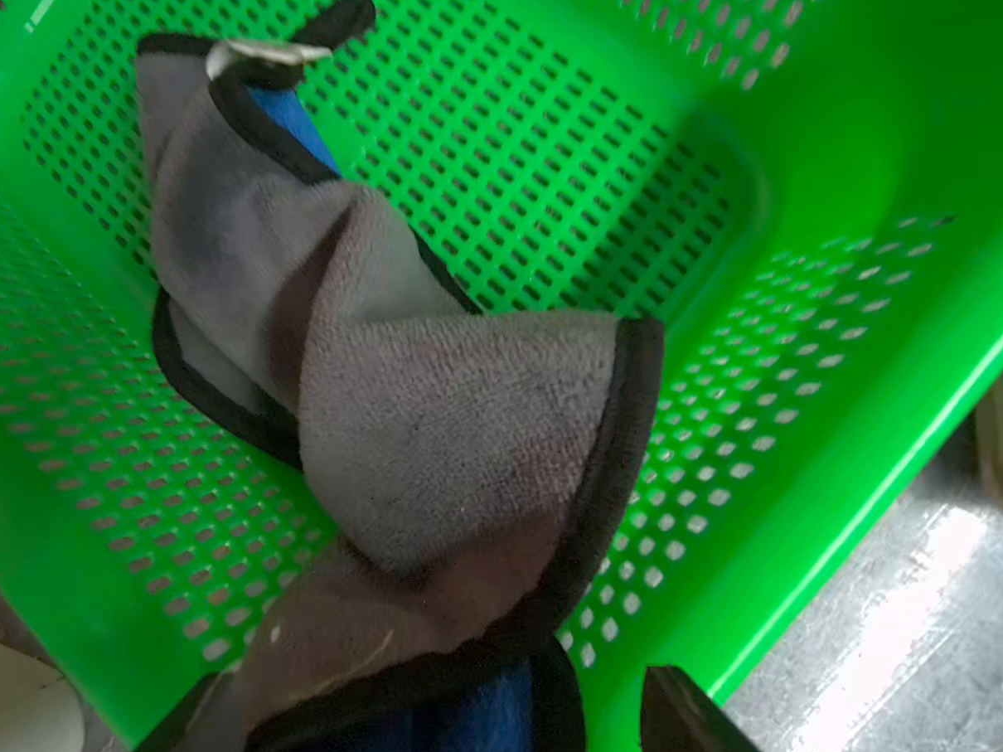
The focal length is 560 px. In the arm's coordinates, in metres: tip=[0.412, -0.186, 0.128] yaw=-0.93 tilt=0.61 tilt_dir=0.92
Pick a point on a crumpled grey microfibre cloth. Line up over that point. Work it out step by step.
Crumpled grey microfibre cloth: at (428, 419)
Spot straight below the gripper: (458, 660)
Error right in the image ≈ -0.010 m
Error up in the image ≈ 0.046 m
Image right, in the arm's axes = (cos(yaw), sin(yaw)) = (cos(-0.93), sin(-0.93)) = (0.598, -0.802)
Image up, in the arm's axes = (-sin(yaw), cos(yaw)) = (0.802, 0.598)
Move = error right * image right + error up * image up = -0.010 * (0.598, -0.802) + 0.046 * (0.802, 0.598) = (0.031, 0.036) m
New position = tip + move = (0.412, -0.186) + (0.031, 0.036) = (0.443, -0.150) m
Length of the move = sqrt(0.031^2 + 0.036^2) = 0.048 m
Lined up before the move (within 0.02 m)? 0.048 >= 0.02, so no
